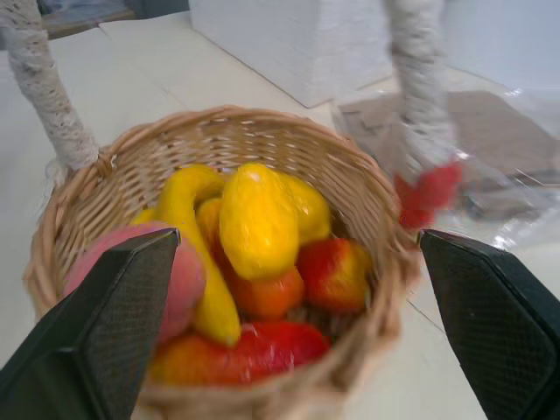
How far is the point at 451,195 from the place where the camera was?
0.405 feet

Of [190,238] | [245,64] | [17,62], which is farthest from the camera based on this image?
[245,64]

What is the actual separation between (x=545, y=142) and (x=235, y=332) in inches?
13.81

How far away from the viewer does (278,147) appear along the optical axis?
258mm

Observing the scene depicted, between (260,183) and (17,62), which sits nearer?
(17,62)

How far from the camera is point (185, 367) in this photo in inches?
6.42

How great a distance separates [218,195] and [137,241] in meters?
0.168

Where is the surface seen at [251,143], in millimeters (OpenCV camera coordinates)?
(-18, -48, 258)

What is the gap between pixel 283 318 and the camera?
20.8 centimetres

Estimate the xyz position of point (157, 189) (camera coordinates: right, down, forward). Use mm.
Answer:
(-82, -14, 241)

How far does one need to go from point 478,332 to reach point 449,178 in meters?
0.060

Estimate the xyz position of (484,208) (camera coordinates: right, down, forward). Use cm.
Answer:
(17.9, 0.0, 29.5)

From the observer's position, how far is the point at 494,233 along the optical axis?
0.289 m

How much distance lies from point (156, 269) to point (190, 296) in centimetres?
7.8

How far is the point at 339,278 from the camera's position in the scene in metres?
0.203

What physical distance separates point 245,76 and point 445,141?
1.491ft

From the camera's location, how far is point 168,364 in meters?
0.164

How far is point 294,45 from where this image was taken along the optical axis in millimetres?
428

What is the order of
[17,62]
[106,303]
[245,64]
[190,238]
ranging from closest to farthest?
[106,303], [17,62], [190,238], [245,64]

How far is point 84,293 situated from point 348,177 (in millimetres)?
204

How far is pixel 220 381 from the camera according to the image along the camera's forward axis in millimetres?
159

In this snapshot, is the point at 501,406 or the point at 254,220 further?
the point at 254,220

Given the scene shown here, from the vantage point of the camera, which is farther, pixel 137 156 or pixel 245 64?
pixel 245 64
